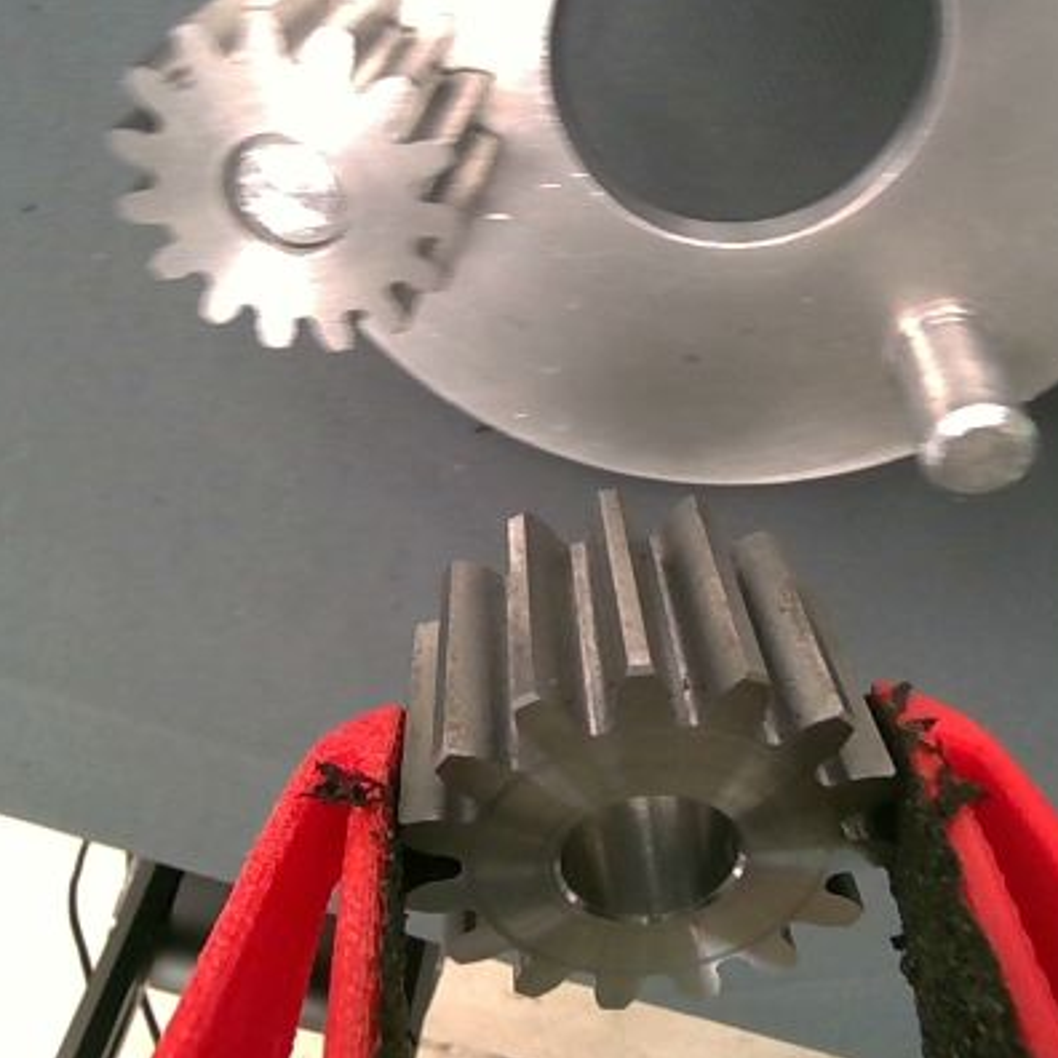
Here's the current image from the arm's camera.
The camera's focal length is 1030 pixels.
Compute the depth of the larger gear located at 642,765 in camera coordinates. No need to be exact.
It's about 8 cm away.
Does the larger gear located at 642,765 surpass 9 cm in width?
No
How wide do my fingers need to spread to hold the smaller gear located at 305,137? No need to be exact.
My estimate is 4 cm.
